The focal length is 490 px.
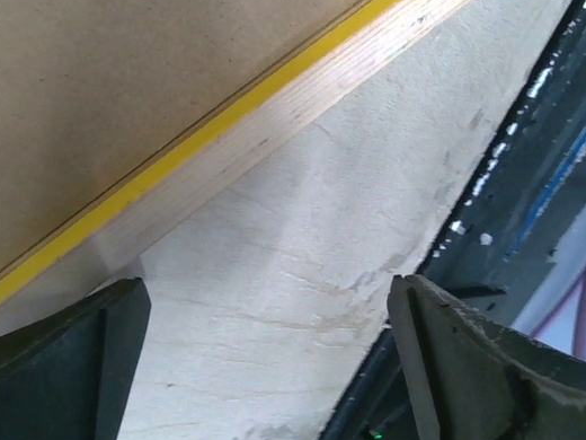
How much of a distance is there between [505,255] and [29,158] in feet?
0.809

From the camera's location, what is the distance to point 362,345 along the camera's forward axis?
0.260 meters

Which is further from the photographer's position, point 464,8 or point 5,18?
point 464,8

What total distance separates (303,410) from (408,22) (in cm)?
20.8

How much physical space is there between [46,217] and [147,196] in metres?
0.025

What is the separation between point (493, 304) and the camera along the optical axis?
28.8 cm

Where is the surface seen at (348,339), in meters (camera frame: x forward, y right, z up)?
(0.248, 0.028, -0.060)

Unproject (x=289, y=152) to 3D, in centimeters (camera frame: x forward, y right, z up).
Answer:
(15.6, -0.1, 2.2)

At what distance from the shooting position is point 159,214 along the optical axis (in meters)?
0.141

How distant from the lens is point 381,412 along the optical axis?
11.47 inches

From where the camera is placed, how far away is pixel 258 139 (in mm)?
143

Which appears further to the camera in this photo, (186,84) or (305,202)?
(305,202)

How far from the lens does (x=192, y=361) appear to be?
19.4 cm

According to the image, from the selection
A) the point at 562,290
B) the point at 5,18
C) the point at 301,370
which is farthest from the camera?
the point at 562,290

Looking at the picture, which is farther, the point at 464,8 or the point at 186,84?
the point at 464,8

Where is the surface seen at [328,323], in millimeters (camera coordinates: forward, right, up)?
(230, 17, -49)

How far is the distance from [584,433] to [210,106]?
0.103m

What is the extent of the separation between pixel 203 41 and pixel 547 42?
5.92 inches

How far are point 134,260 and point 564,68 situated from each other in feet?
0.622

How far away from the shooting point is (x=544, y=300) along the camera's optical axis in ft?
1.141

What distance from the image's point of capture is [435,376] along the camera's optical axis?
4.76 inches

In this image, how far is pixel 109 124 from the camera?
0.372 ft

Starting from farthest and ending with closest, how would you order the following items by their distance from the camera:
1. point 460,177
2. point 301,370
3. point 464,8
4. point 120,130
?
point 301,370 > point 460,177 > point 464,8 > point 120,130
